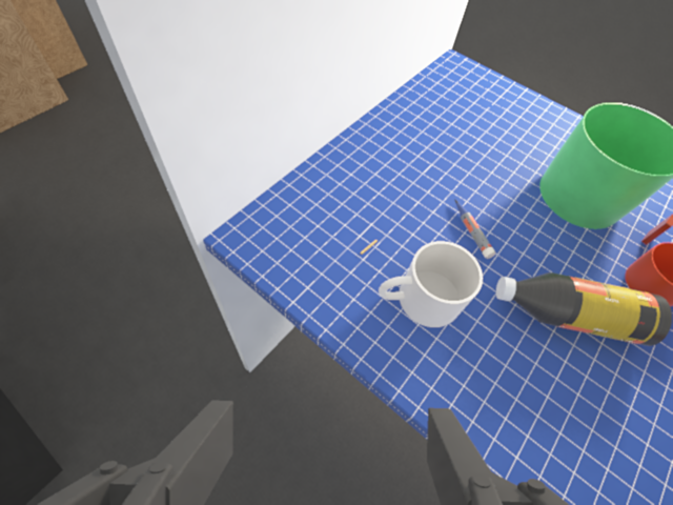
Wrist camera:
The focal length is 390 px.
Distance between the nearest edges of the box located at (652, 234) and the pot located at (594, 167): 1.6 in
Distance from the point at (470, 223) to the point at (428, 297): 7.5 in
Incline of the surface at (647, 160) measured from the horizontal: 88°
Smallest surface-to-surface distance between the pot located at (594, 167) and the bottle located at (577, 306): 5.0 in
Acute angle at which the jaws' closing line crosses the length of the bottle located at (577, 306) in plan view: 9°
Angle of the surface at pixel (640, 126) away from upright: 1°
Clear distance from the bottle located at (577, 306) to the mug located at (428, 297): 1.6 in
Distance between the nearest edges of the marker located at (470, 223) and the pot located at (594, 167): 5.6 in
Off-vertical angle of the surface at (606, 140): 2°
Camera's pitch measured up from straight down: 32°
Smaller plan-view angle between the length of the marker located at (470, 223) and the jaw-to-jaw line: 68°
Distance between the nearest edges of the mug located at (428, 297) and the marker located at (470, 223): 2.7 in
